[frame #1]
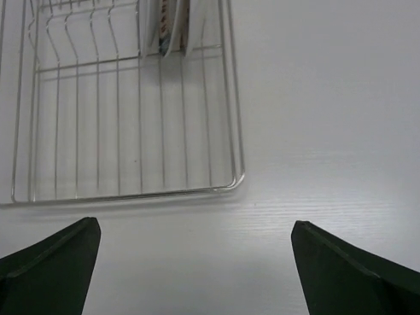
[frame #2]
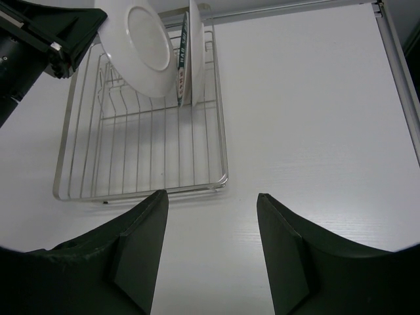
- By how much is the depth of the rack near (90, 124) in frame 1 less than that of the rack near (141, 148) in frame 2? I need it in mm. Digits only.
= 89
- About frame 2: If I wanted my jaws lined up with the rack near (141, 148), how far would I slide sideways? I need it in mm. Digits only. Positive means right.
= -155
